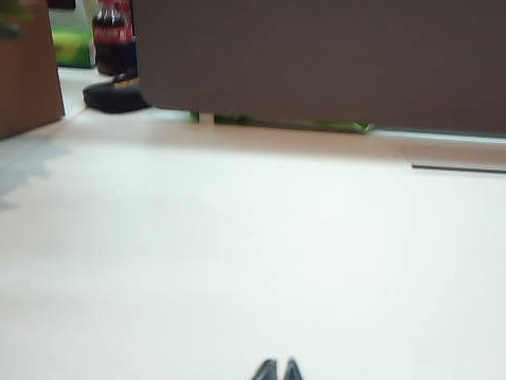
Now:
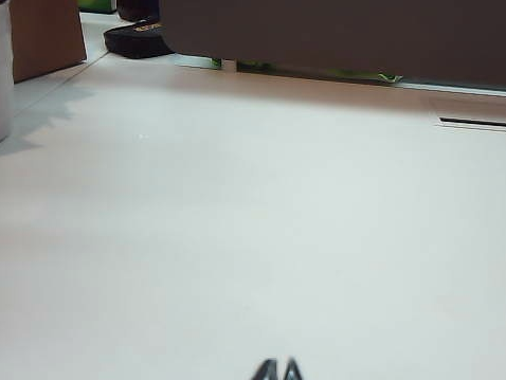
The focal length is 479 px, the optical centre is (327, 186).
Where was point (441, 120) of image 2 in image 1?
[413, 167]
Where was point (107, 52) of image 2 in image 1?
[86, 107]
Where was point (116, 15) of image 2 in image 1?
[95, 70]
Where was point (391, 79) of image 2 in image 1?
[364, 128]
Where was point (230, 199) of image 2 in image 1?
[207, 254]
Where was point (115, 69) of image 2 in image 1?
[94, 125]
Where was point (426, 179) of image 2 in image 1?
[398, 226]
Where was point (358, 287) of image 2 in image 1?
[333, 339]
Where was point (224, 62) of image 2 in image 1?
[202, 116]
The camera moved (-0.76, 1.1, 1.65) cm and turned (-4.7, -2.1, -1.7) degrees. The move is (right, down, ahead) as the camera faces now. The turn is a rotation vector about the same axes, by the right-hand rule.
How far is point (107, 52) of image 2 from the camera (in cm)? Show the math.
Match in image 1: (86, 107)
Lens distortion: small
With the camera's turn undone = (86, 107) rotated by (4.7, 2.1, 1.7) degrees = (107, 61)
Parallax in y = 61 - 52 = 9 px, too small to triangulate
Depth ≈ 79.7 cm
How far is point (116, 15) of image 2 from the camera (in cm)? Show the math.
Match in image 1: (95, 70)
Lens distortion: small
With the camera's turn undone = (95, 70) rotated by (4.7, 2.1, 1.7) degrees = (115, 23)
Parallax in y = 23 - 15 = 8 px, too small to triangulate
Depth ≈ 101.8 cm
